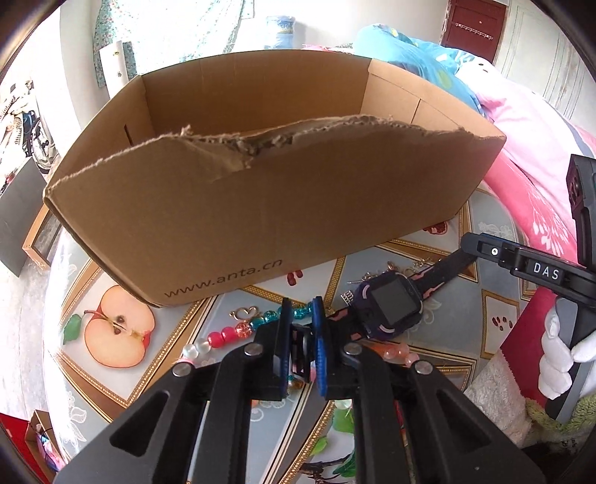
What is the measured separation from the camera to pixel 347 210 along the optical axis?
4.69 inches

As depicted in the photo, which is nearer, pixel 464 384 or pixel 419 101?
pixel 464 384

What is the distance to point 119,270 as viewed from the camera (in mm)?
85

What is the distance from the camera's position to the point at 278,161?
0.075 meters

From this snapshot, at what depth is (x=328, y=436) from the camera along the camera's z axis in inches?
3.93

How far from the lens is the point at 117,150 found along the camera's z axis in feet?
0.338

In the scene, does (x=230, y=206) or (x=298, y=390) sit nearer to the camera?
(x=230, y=206)

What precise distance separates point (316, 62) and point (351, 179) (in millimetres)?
231

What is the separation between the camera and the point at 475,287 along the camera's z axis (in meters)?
0.163

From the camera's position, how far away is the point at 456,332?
0.458 feet

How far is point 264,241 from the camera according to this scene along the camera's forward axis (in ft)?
0.374

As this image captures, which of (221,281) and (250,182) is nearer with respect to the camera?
(250,182)

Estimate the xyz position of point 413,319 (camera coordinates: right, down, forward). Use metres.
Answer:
(0.074, 0.044, 0.130)

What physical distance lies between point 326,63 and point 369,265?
25.3 centimetres

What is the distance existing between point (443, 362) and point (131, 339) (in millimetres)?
220

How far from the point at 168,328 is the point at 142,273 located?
0.173ft

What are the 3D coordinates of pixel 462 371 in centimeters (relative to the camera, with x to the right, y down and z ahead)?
(12.4, 9.1, 12.2)

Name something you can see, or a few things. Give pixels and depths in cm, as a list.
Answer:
- watch (389, 305): 13.3 cm
- cardboard box (260, 208): 9.3 cm
